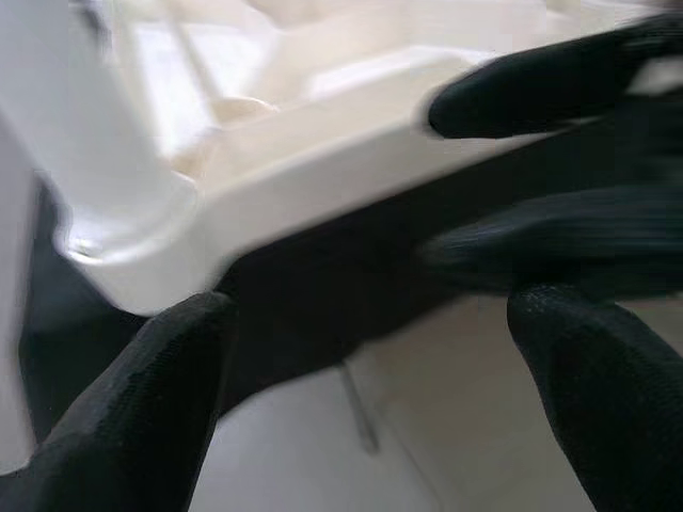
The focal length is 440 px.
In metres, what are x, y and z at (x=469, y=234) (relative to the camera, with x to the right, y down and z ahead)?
(0.029, -0.005, 0.102)

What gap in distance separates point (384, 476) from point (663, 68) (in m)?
0.824

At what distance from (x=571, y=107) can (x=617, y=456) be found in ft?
0.375

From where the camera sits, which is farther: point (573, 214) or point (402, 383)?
point (402, 383)

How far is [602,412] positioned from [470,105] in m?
0.108

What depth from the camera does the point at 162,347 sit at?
0.238 ft

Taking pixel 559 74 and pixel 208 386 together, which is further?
pixel 559 74

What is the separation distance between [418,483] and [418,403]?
142mm

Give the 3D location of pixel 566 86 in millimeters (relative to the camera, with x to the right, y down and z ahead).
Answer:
(72, -54, 140)

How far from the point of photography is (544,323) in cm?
8.4

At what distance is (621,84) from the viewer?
0.442 feet

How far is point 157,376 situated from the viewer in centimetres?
6.8

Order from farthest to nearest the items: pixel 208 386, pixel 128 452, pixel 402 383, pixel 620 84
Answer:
pixel 402 383, pixel 620 84, pixel 208 386, pixel 128 452

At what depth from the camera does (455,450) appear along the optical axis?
2.696 feet

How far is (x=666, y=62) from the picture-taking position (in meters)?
0.131

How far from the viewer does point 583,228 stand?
0.085 meters

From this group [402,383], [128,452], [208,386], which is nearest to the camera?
[128,452]

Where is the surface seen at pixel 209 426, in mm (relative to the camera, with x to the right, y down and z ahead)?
(-25, 32, 81)

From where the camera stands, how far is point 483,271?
99 mm

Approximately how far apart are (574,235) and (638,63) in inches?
3.35

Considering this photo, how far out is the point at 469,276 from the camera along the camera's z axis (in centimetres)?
10.1

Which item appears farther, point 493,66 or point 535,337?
point 493,66

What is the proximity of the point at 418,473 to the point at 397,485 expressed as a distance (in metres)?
0.046
